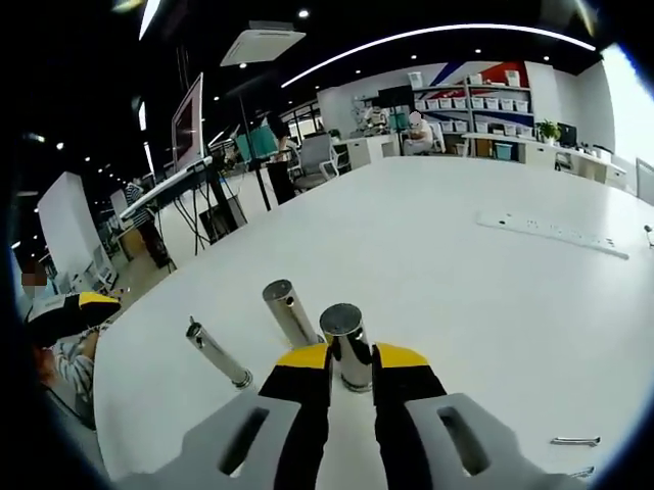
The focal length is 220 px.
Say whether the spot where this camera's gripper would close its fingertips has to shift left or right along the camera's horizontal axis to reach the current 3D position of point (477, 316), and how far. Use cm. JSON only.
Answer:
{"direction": "right", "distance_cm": 10.5}

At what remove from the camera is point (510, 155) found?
287.2cm

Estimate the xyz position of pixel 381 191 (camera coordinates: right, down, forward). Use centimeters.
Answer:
(9.0, -12.9, 46.1)

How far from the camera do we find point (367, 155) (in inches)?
118.61

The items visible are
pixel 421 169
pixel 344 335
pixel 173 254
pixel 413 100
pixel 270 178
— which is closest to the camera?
pixel 344 335

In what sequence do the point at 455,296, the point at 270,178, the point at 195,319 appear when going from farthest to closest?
the point at 270,178
the point at 195,319
the point at 455,296

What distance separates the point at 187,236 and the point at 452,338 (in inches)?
76.85

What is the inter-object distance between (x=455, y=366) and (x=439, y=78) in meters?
5.795

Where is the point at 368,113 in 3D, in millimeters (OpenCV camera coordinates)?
(574, -2826, 3840)

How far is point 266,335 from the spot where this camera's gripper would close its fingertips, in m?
0.086

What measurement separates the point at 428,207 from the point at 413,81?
5378mm

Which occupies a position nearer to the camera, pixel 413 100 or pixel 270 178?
pixel 270 178

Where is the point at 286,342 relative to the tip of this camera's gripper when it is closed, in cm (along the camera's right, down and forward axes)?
(-4.9, 1.5, 3.8)

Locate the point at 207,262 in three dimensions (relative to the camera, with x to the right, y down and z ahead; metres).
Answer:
(-0.234, 0.023, 0.330)

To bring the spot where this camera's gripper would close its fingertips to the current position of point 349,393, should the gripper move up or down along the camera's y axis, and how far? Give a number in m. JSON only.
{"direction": "down", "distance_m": 0.031}

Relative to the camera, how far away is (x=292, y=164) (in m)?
2.672

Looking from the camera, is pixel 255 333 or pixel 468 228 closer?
pixel 255 333

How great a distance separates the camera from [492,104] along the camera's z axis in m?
2.772

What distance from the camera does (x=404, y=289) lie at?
7.52 inches

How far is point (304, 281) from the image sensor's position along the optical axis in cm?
23.5

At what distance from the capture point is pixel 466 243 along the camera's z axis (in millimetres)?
230

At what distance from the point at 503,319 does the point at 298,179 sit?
2.701m

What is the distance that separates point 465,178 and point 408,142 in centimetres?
351.9

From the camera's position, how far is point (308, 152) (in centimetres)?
258.4

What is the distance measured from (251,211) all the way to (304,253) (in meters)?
1.833

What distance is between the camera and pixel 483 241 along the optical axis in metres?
0.224

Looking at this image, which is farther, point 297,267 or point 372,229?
point 372,229
